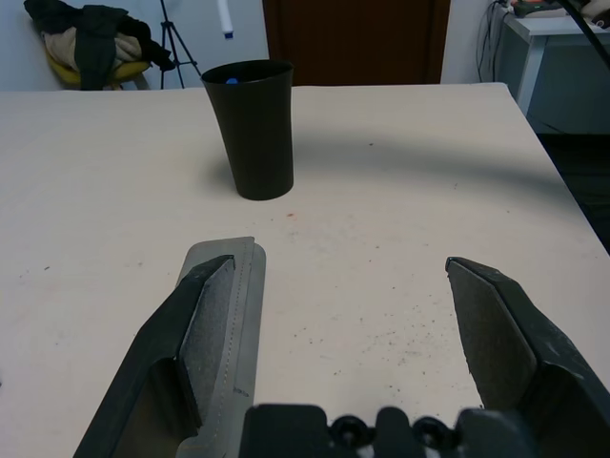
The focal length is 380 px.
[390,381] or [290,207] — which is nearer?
[390,381]

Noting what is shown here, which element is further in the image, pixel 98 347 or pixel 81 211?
pixel 81 211

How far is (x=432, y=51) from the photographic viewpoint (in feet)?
6.12

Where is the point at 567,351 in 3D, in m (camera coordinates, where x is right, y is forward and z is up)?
(0.053, 0.075, -0.024)

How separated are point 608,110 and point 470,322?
2.15 metres

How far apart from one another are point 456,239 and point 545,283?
2.69 inches

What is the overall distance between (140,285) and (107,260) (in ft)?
0.18

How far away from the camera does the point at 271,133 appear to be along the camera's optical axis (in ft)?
1.08

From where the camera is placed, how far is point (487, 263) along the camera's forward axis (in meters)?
0.27

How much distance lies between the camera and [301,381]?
20.8 centimetres

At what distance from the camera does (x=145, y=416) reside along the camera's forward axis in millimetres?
67

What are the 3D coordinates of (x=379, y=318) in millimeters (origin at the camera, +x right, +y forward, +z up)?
(47, 239, -56)

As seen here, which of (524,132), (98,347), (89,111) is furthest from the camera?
(89,111)

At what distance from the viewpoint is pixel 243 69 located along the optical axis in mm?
359

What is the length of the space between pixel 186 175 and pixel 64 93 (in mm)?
598

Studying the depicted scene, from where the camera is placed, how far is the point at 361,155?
0.43 m

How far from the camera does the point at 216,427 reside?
0.17 m

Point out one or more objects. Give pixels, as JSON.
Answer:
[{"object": "case", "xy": [233, 316]}]
